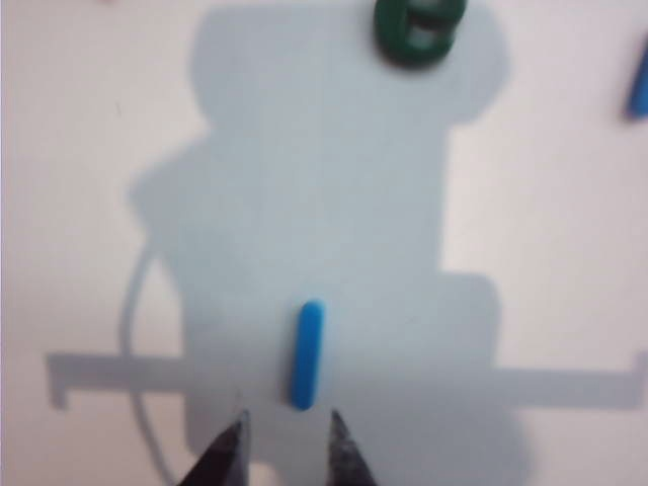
how far away is the spot at column 618, row 34 from the camera in this shot
(Unit: inches) Digits only.

4.4

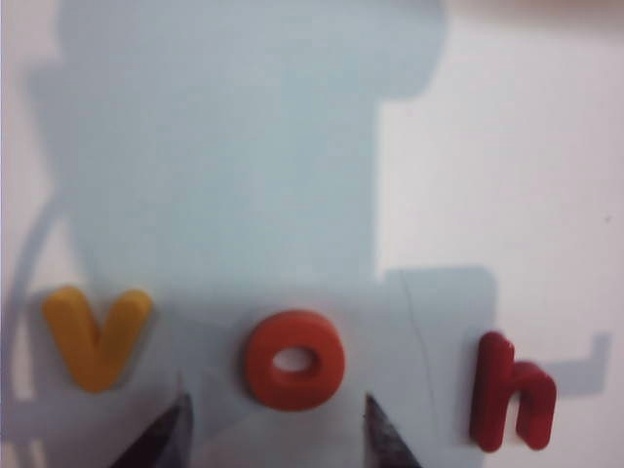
how far away is the spot at column 34, row 215 from the camera in this shot
(Unit: inches) Digits only.

3.8

